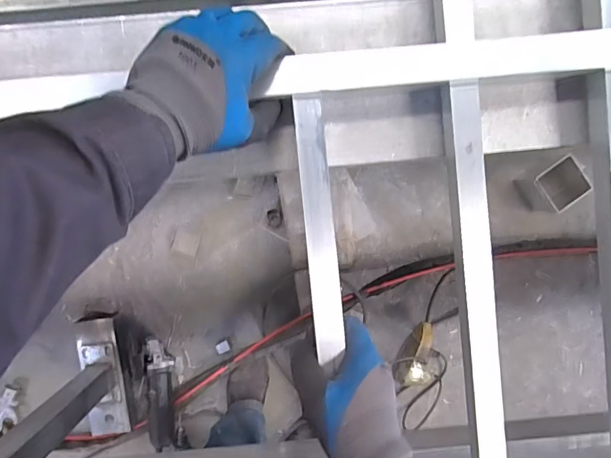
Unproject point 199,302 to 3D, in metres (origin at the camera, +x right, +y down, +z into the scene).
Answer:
(-0.263, 0.183, 1.114)

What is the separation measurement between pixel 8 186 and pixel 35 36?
0.24 meters

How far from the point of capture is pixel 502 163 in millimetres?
1098

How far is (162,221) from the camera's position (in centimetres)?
106.3

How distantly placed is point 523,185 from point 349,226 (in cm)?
44.1

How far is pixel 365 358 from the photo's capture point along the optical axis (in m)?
0.38

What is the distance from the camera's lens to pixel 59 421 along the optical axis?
2.859 feet

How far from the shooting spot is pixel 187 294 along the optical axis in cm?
110.8

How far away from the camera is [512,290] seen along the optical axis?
1096mm

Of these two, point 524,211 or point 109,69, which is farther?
point 524,211

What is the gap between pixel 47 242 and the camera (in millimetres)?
251

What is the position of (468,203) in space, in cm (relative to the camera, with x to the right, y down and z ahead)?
(14.4, -2.2, 38.7)

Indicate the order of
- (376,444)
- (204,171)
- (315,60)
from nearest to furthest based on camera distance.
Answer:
1. (376,444)
2. (315,60)
3. (204,171)

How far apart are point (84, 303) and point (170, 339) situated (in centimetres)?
22.7

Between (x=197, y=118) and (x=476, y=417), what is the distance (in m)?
0.35

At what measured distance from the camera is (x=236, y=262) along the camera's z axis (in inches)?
43.83

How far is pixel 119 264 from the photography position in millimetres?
1053

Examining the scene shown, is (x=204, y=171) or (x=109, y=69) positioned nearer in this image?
(x=109, y=69)

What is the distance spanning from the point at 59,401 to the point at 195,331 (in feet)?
1.05

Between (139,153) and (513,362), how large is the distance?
3.612ft

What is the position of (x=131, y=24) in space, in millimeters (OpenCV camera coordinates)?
(-156, -183, 400)

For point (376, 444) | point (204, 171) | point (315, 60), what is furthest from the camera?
point (204, 171)

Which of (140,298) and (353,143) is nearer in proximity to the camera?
(353,143)
